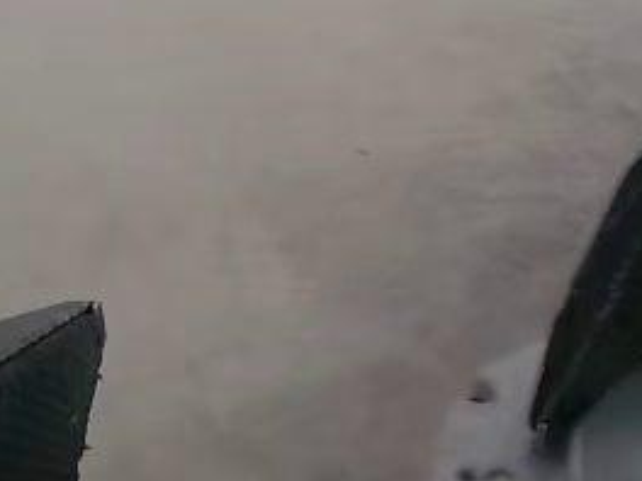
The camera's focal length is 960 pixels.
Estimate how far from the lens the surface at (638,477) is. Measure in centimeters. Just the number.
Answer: 13
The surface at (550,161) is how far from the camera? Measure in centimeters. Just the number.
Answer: 23
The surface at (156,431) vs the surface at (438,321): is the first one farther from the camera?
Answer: Nope.
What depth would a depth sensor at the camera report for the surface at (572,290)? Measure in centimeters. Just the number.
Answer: 15
